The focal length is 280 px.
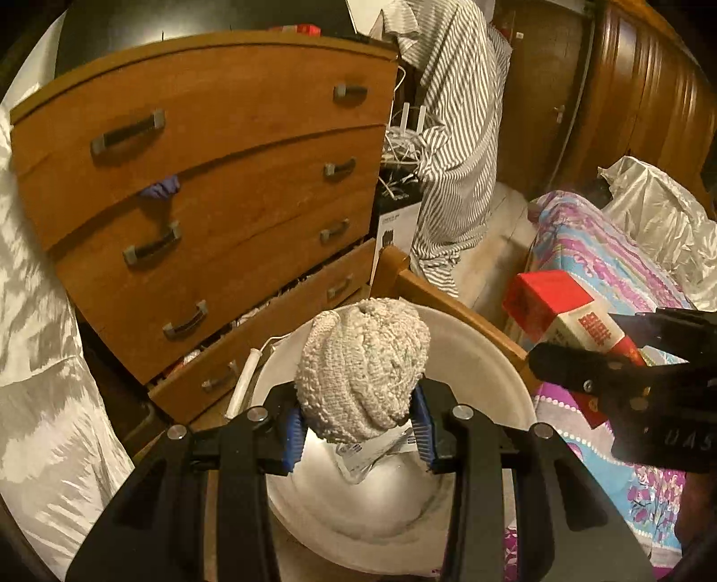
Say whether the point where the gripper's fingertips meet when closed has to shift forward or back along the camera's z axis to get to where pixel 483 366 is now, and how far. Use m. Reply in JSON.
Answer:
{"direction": "forward", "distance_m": 0.117}

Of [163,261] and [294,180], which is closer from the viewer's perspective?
[163,261]

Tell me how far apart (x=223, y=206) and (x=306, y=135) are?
20.5 centimetres

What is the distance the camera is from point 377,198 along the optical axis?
793mm

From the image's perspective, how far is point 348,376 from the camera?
74mm

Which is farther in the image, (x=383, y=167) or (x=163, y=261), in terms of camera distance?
(x=383, y=167)

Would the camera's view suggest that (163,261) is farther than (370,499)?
Yes

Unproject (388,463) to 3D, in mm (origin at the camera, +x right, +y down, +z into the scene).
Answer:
(35, 216, 309)

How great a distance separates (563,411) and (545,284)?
8.53 inches

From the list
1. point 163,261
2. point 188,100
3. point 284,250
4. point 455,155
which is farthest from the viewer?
point 455,155

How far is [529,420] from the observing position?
19.3 cm

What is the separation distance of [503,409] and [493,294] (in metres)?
0.982

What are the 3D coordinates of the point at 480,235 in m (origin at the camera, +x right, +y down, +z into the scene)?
(0.641, -0.334, 1.361)

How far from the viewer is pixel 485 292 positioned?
1098 mm

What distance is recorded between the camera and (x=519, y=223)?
1.664 meters

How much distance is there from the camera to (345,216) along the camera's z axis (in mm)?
708

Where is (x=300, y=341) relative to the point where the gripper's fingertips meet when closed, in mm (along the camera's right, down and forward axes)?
(-53, 4, 101)

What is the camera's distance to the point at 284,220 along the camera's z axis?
21.31 inches

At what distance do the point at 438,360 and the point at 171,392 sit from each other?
1.797 ft

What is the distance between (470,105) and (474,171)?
0.320 meters

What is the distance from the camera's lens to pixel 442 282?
3.544 feet

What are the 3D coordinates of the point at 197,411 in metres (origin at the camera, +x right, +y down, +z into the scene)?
(-0.420, 0.293, 0.568)

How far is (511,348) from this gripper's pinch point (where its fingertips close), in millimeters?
204

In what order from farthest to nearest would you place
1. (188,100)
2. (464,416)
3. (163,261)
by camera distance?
(163,261) > (188,100) > (464,416)

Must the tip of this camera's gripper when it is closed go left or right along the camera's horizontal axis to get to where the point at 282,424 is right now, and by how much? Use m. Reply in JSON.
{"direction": "left", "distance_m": 0.023}

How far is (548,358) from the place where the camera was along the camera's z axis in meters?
0.095

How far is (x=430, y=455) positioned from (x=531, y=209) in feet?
4.867
